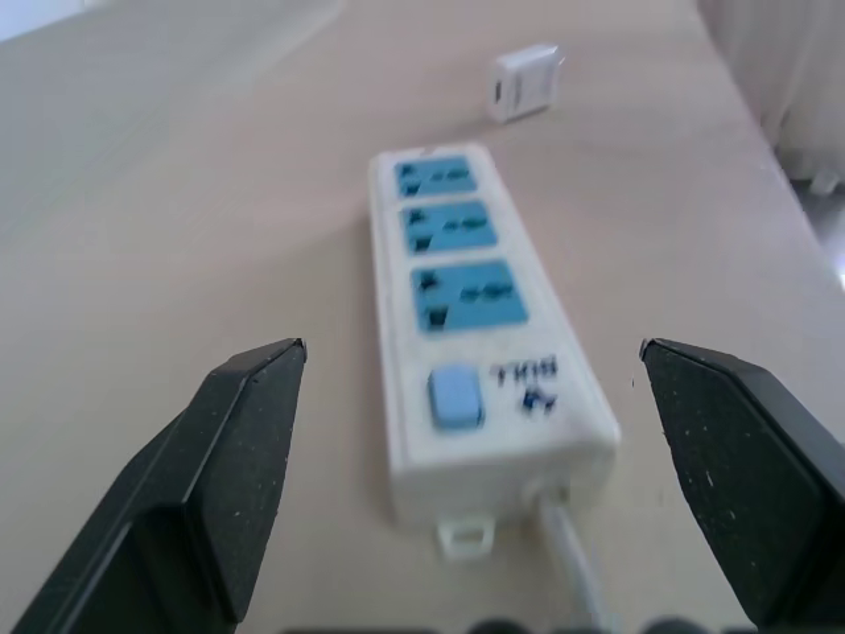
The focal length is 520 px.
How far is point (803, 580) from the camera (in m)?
0.063
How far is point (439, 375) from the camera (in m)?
0.135
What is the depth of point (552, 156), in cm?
28.7
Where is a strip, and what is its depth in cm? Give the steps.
Pixel: (465, 311)
Edge pixels: (379, 339), (570, 324)
Span in pixels = √((570 - 379)² + (339 - 324)²) = 192 px
Real span ≈ 5.5 cm
Depth = focal length · real span / span in pixels = 520 · 5.5 / 192 = 14.9 cm
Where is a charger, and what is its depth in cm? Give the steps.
Pixel: (524, 82)
Edge pixels: (524, 49), (524, 115)
Span in pixels = 115 - 49 = 66 px
Real span ≈ 3.6 cm
Depth = focal length · real span / span in pixels = 520 · 3.6 / 66 = 28.4 cm
